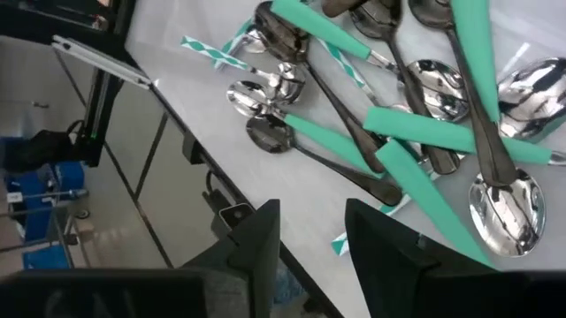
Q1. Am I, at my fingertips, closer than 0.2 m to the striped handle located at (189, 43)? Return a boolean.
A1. False

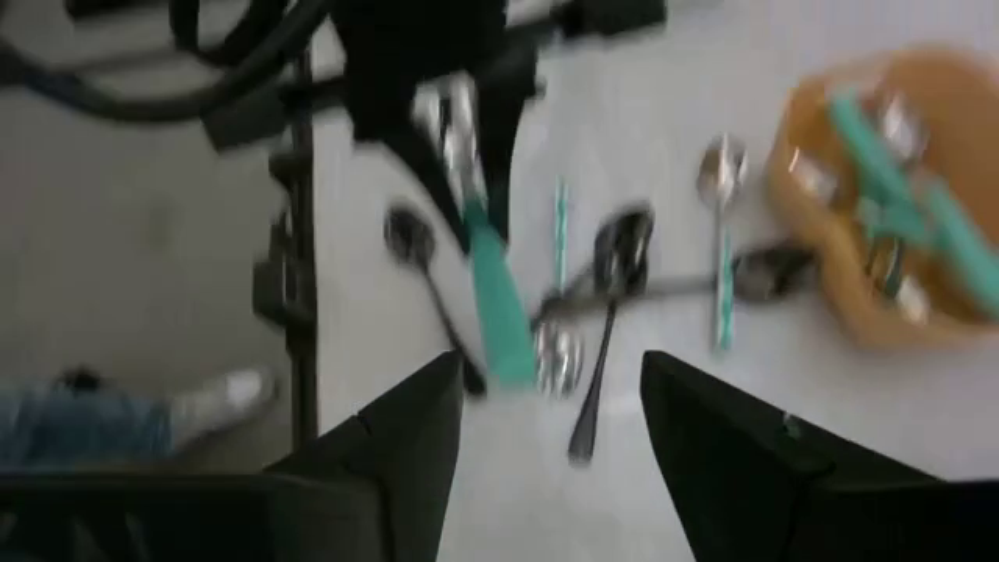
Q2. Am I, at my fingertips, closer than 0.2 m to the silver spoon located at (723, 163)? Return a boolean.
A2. False

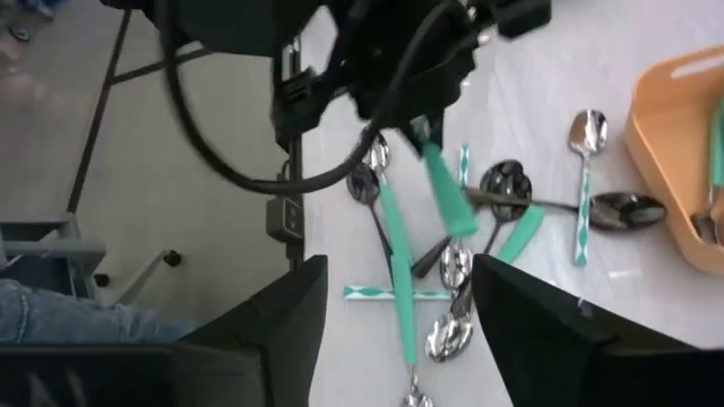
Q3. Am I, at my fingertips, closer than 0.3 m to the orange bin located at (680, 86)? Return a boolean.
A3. False

